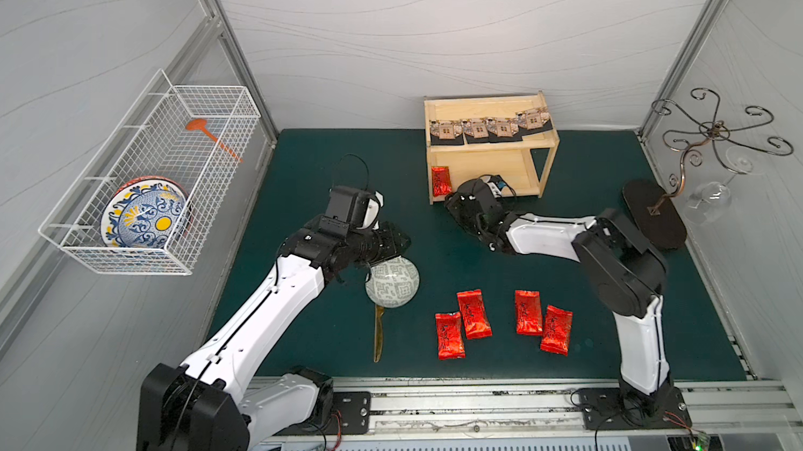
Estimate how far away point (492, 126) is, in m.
0.951
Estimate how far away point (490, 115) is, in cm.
98.2
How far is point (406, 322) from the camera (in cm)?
85.7
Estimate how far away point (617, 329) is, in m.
0.624
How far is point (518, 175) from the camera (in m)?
1.111
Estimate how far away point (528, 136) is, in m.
0.929
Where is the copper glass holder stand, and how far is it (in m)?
(656, 211), 1.025 m
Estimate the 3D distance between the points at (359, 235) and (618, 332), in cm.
45.1
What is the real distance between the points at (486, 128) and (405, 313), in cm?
46.5
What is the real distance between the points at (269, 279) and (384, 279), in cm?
42.2
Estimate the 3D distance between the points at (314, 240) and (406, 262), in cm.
35.5
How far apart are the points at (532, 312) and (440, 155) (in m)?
0.500
